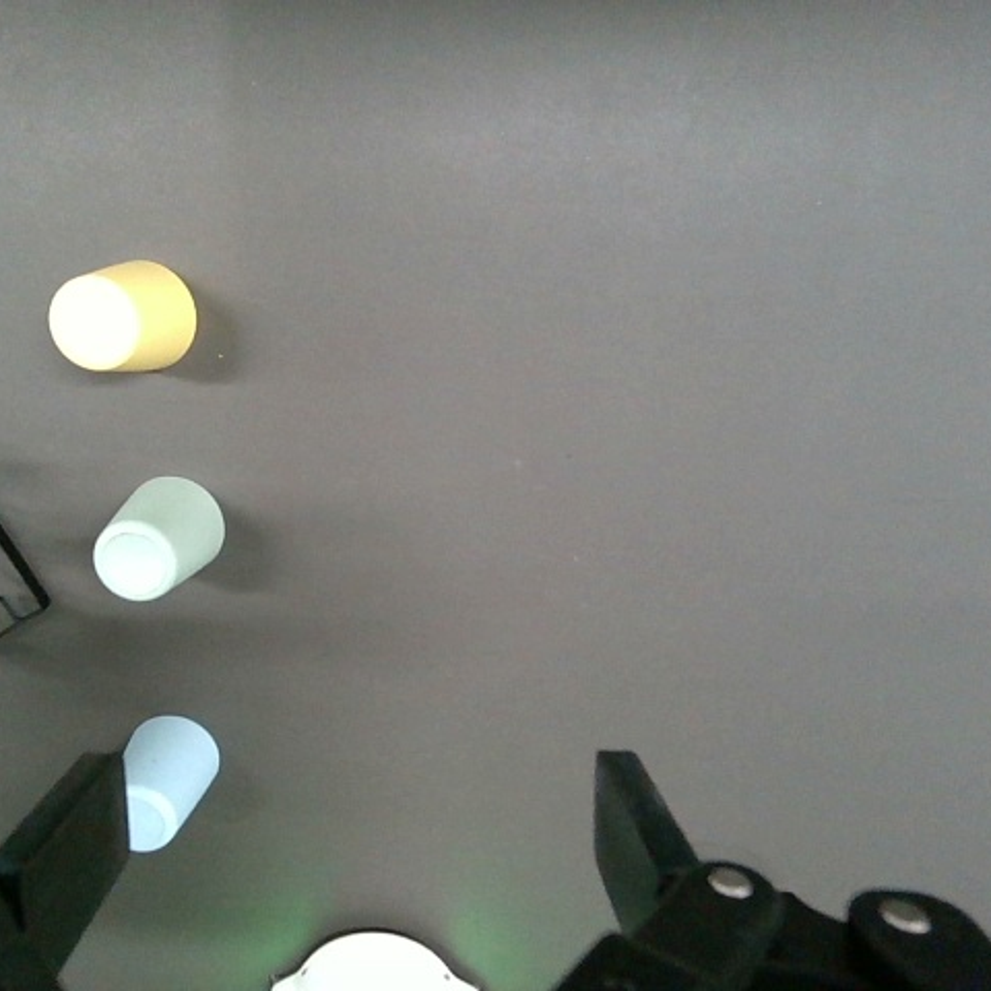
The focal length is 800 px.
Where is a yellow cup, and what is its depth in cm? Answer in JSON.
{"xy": [124, 318], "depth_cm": 48.1}
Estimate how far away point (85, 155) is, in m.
0.532
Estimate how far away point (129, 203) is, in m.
0.540
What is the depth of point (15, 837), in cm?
12.0
